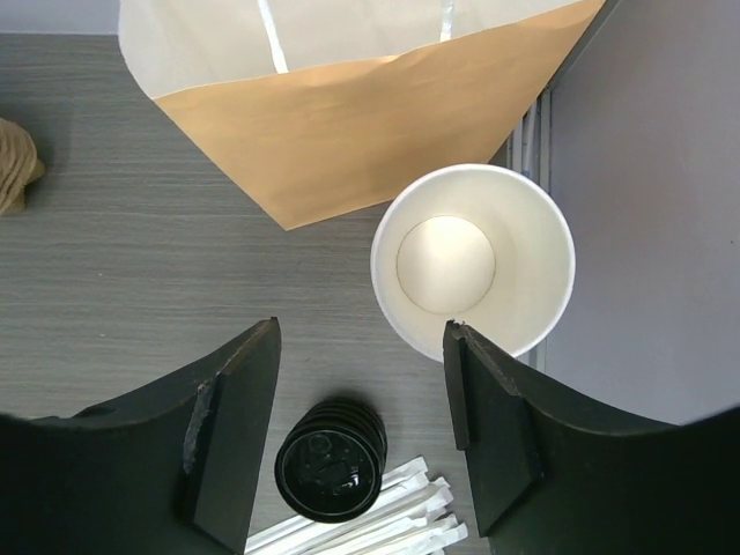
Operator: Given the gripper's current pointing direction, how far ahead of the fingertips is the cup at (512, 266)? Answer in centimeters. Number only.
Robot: 8.0
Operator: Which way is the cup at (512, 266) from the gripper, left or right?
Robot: right
